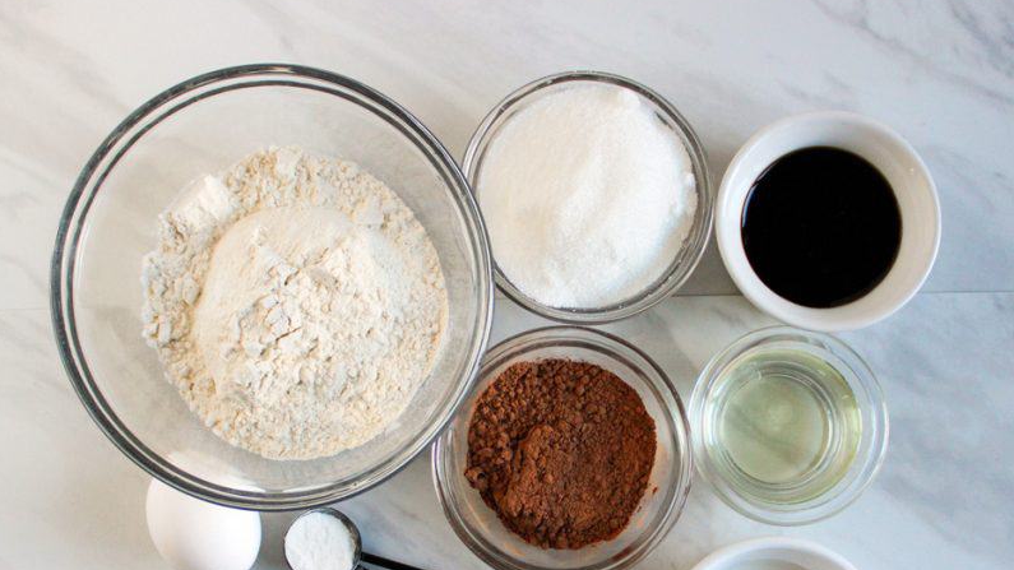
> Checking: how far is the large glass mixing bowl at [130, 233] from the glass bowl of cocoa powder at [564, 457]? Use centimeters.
About 18.5cm.
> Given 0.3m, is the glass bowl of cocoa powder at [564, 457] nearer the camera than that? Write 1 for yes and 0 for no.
0
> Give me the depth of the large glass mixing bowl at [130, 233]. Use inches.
About 17.1in.
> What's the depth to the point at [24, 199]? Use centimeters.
About 48.7cm.
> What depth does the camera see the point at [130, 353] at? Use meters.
About 0.431m.
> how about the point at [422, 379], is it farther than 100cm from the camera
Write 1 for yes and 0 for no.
0
